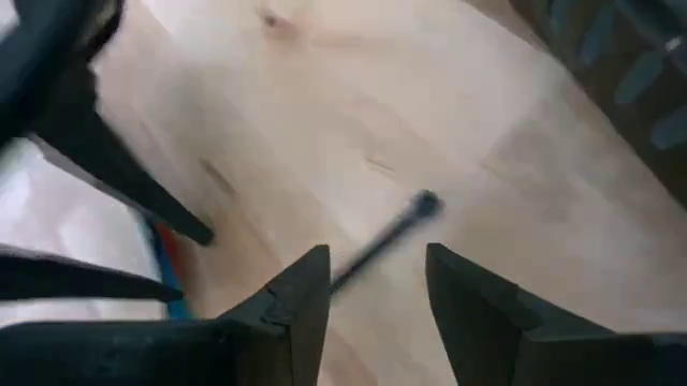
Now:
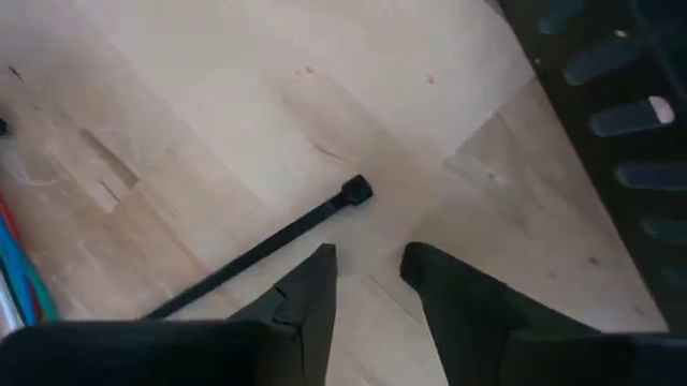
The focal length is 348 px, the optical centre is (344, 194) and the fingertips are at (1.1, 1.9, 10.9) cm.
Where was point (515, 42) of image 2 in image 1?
[545, 53]
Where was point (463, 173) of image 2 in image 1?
[498, 172]
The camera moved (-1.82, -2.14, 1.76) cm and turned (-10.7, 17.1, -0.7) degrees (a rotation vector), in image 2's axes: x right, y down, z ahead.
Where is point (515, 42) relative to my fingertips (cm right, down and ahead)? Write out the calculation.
In image 1: (545, 53)
Lens distortion: small
Without the rotation = (545, 53) rotated by (10.7, -17.1, 0.7) degrees = (437, -5)
Parallax in x = 437 - 515 = -78 px
Pixels from centre = 437 - 344 = 93 px
Depth = (focal length · move right - pixels from centre · move ahead) / parallax = (348 · (-1.82) - 93 · 1.76) / (-78) = (-633.36 - 163.68) / (-78) = -797.04 / (-78) = 10.2 cm
Right of the camera = (x - centre x) · depth / focal length = (515 - 344) · 10.2 / 348 = 5.0 cm
Down from the camera = (y - centre y) · depth / focal length = (42 - 194) · 10.2 / 348 = -4.5 cm
From the fingertips = (right, down, depth) - fingertips = (5.0, -4.5, 10.2) - (1.1, 1.9, 10.9) = (3.9, -6.4, -0.7) cm
Would the fingertips close on that exact spot? no
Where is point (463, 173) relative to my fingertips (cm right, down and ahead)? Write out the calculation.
In image 1: (498, 172)
Lens distortion: small
Without the rotation = (498, 172) rotated by (10.7, -17.1, 0.7) degrees = (388, 110)
Parallax in x = 388 - 463 = -75 px
Pixels from centre = 388 - 344 = 44 px
Depth = (focal length · move right - pixels from centre · move ahead) / parallax = (348 · (-1.82) - 44 · 1.76) / (-75) = (-633.36 - 77.44) / (-75) = -710.8 / (-75) = 9.5 cm
Right of the camera = (x - centre x) · depth / focal length = (463 - 344) · 9.5 / 348 = 3.2 cm
Down from the camera = (y - centre y) · depth / focal length = (173 - 194) · 9.5 / 348 = -0.6 cm
From the fingertips = (right, down, depth) - fingertips = (3.2, -0.6, 9.5) - (1.1, 1.9, 10.9) = (2.1, -2.5, -1.4) cm
Would the fingertips close on that exact spot? no
